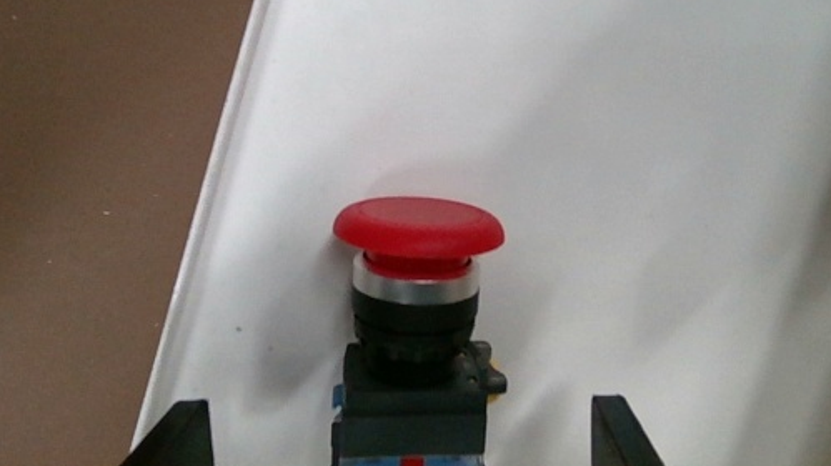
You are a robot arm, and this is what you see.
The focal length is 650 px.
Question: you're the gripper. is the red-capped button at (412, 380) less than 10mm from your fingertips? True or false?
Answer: false

